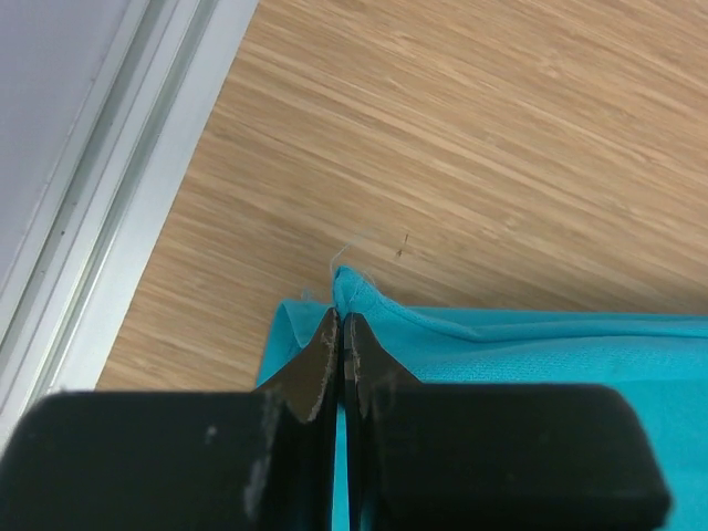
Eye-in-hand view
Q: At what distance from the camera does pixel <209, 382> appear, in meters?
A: Around 0.204m.
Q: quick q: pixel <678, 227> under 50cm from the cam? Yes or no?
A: yes
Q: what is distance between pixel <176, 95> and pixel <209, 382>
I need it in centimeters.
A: 14.2cm or so.
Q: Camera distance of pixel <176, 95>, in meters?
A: It's 0.215m away.
